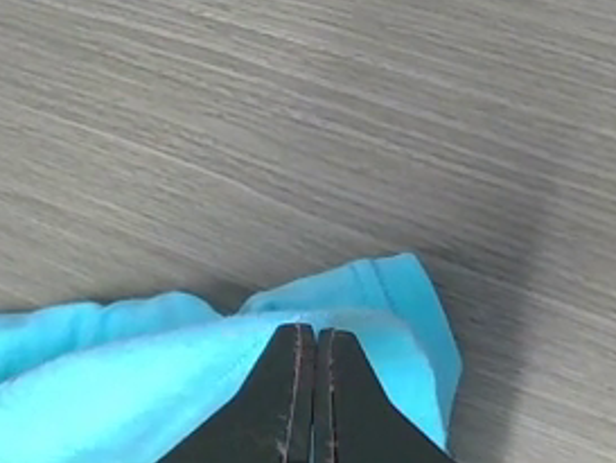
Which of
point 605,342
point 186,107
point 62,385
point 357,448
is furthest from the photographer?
point 186,107

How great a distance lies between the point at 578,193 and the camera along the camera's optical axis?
11.50 inches

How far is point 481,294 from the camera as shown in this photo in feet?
0.987

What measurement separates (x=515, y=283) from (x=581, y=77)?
2.84 inches

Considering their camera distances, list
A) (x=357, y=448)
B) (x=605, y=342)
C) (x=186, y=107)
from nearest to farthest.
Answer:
(x=357, y=448) → (x=605, y=342) → (x=186, y=107)

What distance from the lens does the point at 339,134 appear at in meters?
0.317

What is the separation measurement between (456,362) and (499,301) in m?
0.025

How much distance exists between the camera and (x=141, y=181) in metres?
0.340

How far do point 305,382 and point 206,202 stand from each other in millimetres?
224

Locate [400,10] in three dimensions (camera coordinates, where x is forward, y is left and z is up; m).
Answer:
(0.312, -0.033, 0.078)

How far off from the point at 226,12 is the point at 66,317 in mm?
129

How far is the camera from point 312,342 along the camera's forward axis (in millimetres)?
134

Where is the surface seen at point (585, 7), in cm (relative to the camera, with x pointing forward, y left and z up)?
(29.3, -9.3, 7.5)

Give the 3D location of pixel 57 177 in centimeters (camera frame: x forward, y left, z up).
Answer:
(35.1, 9.8, 2.1)

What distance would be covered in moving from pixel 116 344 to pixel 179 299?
0.094 feet

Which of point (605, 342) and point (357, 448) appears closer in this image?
point (357, 448)

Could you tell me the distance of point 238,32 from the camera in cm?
33.0

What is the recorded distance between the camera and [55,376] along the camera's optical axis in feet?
1.028

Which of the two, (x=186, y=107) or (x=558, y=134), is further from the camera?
(x=186, y=107)

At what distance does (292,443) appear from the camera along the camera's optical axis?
0.303 feet

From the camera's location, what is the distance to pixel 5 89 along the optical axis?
0.359 meters

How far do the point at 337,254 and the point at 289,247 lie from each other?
0.059ft

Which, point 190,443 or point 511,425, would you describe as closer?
point 190,443
